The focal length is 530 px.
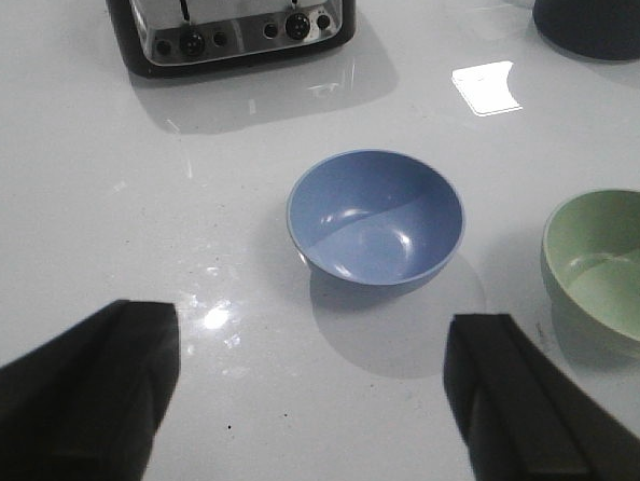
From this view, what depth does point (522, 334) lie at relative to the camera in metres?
0.100

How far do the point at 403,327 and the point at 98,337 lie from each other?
1.059 ft

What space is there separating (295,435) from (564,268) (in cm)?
23.9

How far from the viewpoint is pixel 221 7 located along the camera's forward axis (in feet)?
1.765

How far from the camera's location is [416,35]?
2.083 ft

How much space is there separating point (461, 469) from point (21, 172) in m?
0.462

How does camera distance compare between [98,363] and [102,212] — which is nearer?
[98,363]

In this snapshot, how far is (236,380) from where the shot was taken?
376mm

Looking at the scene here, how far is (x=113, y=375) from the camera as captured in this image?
8.8 cm

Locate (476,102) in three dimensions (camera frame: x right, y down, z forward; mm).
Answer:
(165, -144, 553)

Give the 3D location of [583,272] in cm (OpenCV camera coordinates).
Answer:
(20.5, 2.5, 41.5)

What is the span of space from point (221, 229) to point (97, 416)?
0.386m

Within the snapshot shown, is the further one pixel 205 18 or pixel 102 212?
pixel 205 18

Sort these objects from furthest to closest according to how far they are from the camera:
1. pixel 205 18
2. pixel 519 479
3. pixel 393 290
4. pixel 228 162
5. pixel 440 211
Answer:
1. pixel 205 18
2. pixel 228 162
3. pixel 440 211
4. pixel 393 290
5. pixel 519 479

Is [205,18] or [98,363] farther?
[205,18]

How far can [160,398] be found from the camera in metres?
0.103

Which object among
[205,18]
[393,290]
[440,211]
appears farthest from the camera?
[205,18]

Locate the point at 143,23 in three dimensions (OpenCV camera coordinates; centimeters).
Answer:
(-17.7, -21.9, 52.8)

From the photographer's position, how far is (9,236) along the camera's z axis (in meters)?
0.459

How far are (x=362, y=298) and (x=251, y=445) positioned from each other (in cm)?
13.5

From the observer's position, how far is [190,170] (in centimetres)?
50.4

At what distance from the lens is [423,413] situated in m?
0.359

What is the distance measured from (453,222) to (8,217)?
385mm
